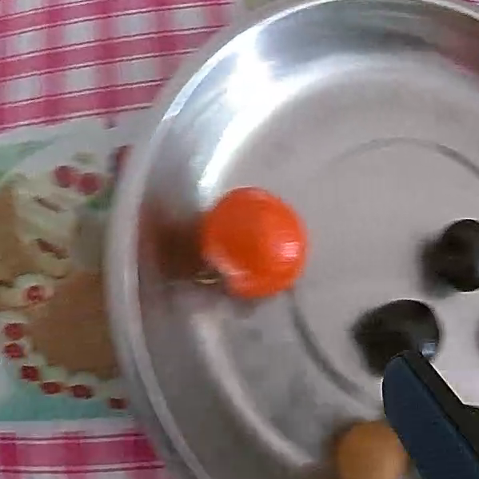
Q: If the mandarin seen at [253, 242] tows the small orange fruit seen at [369, 456] behind it, which way is the pair heading in the image, left or right?
A: left
Q: To push the small orange fruit seen at [369, 456] toward the mandarin seen at [253, 242], should I put my hand on the left or right side of the small orange fruit seen at [369, 456], as seen from the camera?
A: right
